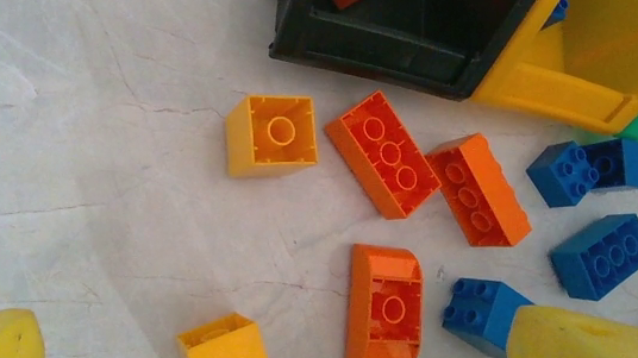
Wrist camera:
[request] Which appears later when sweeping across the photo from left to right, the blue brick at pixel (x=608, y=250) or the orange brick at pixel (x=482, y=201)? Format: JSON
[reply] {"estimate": "the blue brick"}
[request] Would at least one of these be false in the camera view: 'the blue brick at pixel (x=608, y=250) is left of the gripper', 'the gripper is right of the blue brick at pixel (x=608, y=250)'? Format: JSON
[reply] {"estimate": "yes"}
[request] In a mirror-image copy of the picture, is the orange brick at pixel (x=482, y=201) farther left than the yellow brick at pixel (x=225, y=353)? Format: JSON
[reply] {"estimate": "yes"}
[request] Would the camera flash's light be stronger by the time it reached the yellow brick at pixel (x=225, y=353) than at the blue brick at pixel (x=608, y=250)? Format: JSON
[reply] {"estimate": "yes"}
